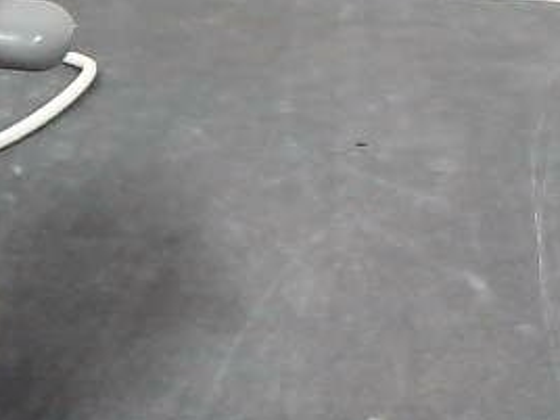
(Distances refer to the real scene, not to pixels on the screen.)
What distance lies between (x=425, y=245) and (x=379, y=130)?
0.122m

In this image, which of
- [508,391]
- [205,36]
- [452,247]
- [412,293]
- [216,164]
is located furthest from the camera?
[205,36]

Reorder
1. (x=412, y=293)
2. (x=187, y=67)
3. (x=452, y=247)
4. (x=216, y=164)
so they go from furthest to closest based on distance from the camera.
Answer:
(x=187, y=67) > (x=216, y=164) > (x=452, y=247) > (x=412, y=293)

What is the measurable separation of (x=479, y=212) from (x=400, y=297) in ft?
0.291

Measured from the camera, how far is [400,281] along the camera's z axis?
0.396m

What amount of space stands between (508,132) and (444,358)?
0.726 ft

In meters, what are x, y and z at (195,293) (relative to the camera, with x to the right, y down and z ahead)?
(-0.034, 0.034, 0.381)

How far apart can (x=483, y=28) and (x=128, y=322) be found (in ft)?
1.415

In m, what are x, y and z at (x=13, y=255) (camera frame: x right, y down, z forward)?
(-0.108, 0.019, 0.398)

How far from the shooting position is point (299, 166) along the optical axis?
48.4cm

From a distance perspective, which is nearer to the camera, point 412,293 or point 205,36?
point 412,293

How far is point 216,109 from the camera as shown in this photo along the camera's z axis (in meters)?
0.538

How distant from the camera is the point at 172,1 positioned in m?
0.700

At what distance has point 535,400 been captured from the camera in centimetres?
33.1

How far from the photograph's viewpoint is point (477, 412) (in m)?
0.324

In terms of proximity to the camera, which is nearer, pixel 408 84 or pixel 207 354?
pixel 207 354

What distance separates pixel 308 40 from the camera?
64.8 centimetres

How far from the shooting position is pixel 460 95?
57.8 centimetres

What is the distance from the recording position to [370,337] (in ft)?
1.182

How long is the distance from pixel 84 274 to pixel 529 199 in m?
0.219

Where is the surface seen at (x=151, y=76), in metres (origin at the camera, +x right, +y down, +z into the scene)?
(-0.075, -0.079, 0.576)

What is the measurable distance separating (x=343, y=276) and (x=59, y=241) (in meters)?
0.121
